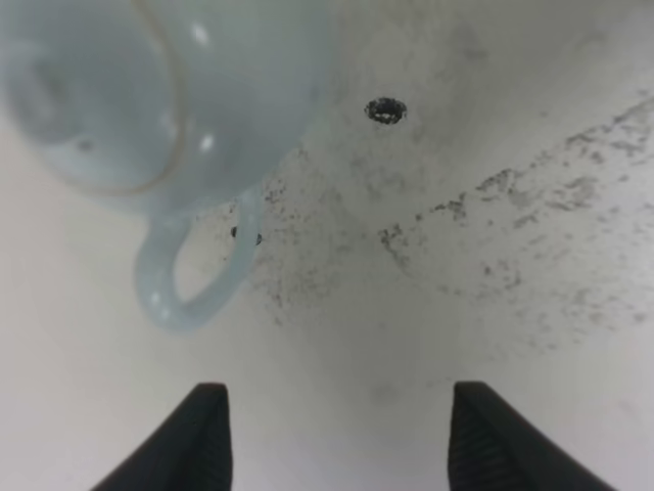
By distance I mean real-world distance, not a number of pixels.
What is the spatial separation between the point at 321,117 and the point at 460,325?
0.08 meters

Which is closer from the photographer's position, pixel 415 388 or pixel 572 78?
pixel 572 78

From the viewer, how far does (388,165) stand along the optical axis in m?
0.18

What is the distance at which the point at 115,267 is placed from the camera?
0.26 m

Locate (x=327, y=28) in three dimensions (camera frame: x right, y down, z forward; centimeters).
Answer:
(-0.1, -6.1, 17.2)

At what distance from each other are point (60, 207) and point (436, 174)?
15.6 centimetres

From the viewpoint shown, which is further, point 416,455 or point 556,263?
point 416,455

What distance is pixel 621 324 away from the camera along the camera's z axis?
181mm

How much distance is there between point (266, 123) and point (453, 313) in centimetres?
8.5

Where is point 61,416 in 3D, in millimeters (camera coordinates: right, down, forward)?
(-139, 86, 322)

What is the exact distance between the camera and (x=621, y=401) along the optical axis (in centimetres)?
19.3

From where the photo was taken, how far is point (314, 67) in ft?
0.59

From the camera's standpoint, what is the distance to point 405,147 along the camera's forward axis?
0.18m

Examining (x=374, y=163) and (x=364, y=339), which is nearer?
(x=374, y=163)

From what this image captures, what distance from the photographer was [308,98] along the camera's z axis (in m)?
0.18

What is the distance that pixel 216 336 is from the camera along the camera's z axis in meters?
0.25

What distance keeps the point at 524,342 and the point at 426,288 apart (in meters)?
0.04
